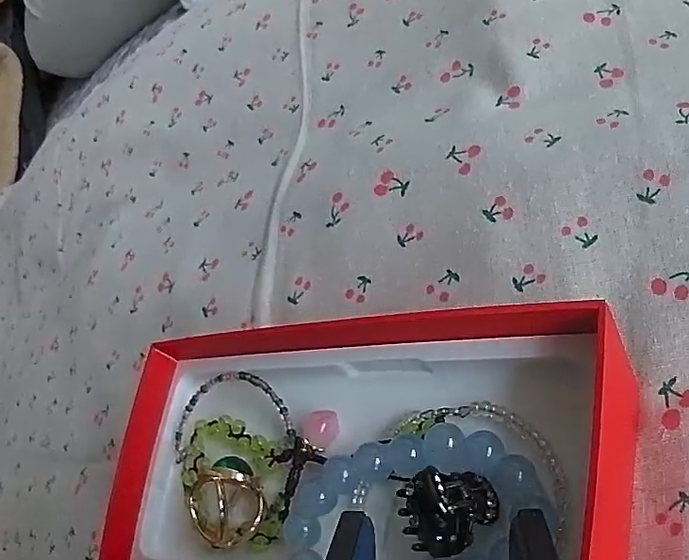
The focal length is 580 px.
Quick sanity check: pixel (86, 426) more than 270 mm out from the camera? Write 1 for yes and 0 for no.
1
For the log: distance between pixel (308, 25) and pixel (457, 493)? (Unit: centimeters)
Around 31.9 cm
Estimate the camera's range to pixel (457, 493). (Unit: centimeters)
Around 13.8 cm
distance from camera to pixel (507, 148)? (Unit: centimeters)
Around 22.4 cm
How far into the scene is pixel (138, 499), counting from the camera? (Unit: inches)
Around 8.2 in
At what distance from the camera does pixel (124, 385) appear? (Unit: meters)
Around 0.326 m
